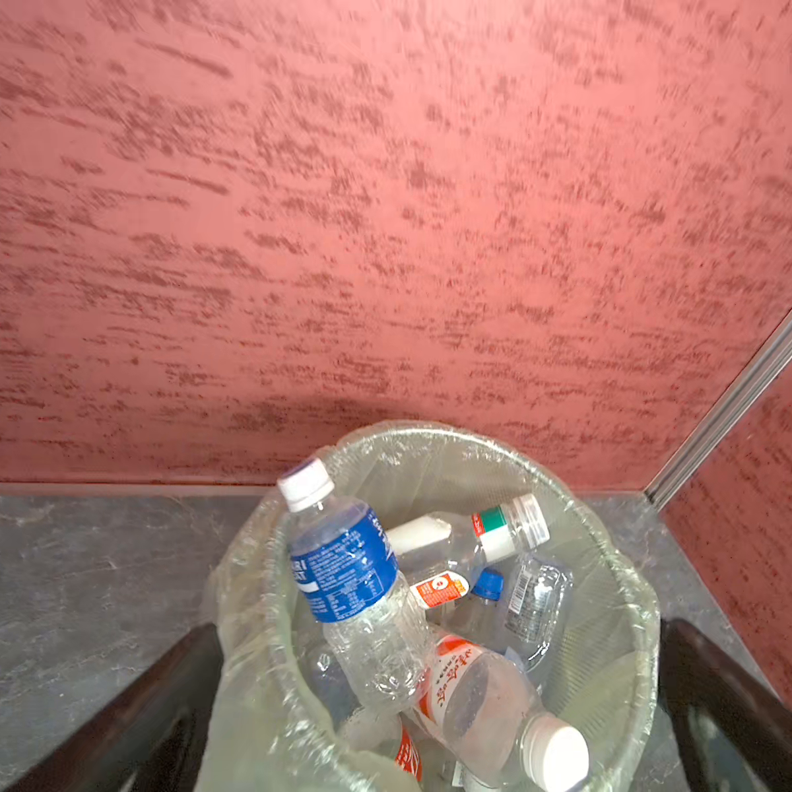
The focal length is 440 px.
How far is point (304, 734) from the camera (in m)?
0.207
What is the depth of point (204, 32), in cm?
33.1
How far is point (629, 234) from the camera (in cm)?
52.6
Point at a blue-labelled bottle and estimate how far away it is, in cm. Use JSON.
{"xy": [376, 631], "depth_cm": 28.2}
